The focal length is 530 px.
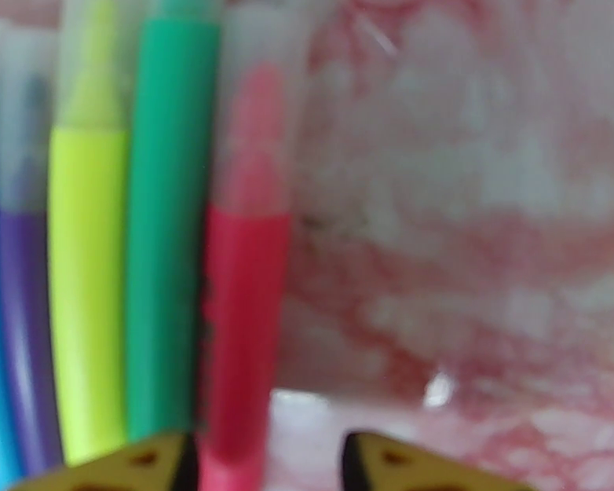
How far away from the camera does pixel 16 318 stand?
9.8 centimetres

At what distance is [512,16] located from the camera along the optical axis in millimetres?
90

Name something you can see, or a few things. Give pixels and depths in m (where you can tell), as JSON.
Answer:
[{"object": "see-through cap", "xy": [263, 51]}, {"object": "red marker", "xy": [243, 310], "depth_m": 0.094}]

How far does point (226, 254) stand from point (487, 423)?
0.074 metres

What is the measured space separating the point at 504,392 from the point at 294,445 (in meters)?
0.050

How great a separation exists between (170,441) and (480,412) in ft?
0.232

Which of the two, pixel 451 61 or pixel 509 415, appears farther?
pixel 509 415

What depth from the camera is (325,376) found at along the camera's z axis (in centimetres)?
11.2

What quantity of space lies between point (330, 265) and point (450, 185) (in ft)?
0.093

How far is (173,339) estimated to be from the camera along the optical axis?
97mm

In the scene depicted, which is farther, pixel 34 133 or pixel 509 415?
pixel 509 415

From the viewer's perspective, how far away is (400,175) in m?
0.099

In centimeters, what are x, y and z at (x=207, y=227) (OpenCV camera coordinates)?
(-1.8, -0.3, 9.3)

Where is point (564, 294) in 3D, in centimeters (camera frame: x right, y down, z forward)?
(5.7, 1.2, 10.5)

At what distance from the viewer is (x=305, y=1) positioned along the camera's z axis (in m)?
0.091

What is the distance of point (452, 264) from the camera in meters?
0.104

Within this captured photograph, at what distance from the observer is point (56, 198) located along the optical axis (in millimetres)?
90
